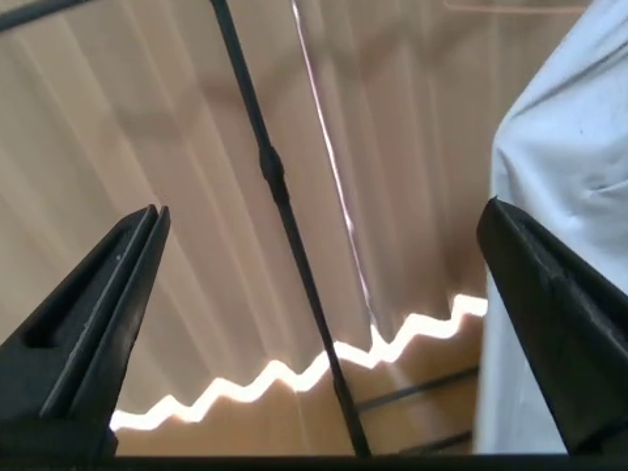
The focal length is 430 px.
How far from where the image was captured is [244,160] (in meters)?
0.854

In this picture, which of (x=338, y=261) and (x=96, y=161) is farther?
(x=338, y=261)

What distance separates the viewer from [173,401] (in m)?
1.181

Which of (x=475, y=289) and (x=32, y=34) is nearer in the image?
(x=32, y=34)

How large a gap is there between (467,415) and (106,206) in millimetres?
994

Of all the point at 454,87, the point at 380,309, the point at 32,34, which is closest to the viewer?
the point at 32,34

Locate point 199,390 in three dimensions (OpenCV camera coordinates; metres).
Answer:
(-0.323, 0.436, 1.180)

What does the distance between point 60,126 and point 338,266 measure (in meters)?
0.654

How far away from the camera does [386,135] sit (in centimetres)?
89.3

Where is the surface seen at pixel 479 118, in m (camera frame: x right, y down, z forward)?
(0.350, -0.249, 0.923)

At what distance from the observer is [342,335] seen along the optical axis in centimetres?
118.0

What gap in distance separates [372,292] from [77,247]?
70.0cm

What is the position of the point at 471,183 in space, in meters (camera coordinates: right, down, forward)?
(0.363, -0.120, 1.007)

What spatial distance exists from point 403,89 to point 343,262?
413 mm

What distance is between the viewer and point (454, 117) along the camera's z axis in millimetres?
909

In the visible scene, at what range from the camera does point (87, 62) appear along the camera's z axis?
2.269ft

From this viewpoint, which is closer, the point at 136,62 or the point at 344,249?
the point at 136,62

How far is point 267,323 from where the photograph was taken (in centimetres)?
109.5

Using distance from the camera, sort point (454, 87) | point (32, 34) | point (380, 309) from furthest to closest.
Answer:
point (380, 309), point (454, 87), point (32, 34)

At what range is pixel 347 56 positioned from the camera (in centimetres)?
78.8

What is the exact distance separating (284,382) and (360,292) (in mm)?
381

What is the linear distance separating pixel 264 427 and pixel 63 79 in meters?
0.983

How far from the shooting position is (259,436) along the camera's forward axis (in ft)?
3.832
